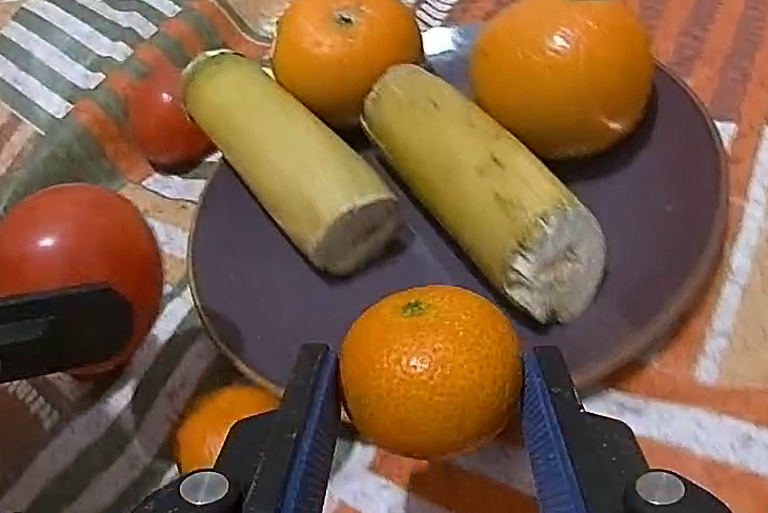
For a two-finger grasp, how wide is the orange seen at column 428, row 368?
1.2 in
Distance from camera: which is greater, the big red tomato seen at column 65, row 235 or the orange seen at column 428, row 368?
The big red tomato
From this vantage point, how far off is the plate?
8.3 in
